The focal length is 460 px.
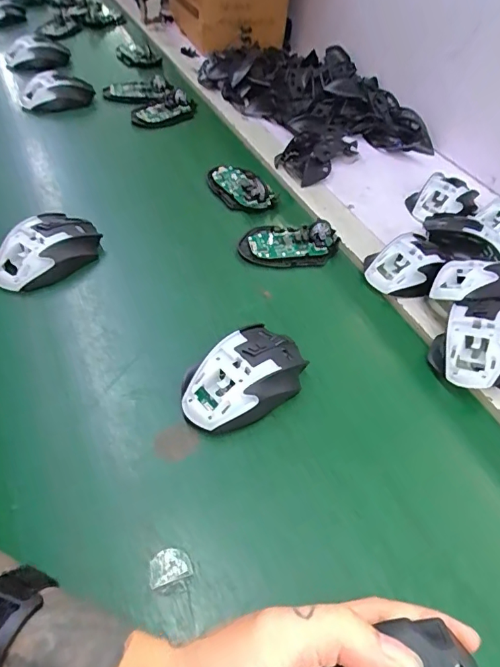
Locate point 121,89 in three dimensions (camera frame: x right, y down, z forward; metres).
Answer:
(-0.229, -0.435, 0.812)

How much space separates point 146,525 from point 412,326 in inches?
12.52

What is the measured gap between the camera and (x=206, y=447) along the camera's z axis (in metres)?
0.36

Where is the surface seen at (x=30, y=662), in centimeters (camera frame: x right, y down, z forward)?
(-9.6, 14.4, 20.0)

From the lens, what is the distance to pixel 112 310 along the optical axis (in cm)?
44.3

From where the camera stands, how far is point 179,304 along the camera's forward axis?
45.7 cm

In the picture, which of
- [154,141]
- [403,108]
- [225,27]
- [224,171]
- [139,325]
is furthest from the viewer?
[225,27]

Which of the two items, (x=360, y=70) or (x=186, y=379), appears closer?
(x=186, y=379)

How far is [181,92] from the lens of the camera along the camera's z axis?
0.74m

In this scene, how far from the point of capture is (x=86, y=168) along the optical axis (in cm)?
58.9

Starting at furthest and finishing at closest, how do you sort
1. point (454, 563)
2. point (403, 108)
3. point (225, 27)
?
point (225, 27) → point (403, 108) → point (454, 563)

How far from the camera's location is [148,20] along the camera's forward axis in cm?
104.5

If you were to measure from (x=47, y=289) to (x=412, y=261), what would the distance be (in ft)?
1.26

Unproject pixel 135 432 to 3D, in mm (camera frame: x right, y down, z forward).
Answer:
(-92, 80, 367)

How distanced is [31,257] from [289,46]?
82.4 cm

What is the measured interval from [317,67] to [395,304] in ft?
1.79

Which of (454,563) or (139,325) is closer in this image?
(454,563)

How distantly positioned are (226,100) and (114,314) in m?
0.54

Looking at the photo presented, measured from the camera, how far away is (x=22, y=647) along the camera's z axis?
7.99 inches

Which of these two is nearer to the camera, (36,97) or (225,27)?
(36,97)

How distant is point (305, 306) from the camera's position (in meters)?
0.48

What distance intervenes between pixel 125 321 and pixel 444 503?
0.32 m

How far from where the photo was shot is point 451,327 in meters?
0.42
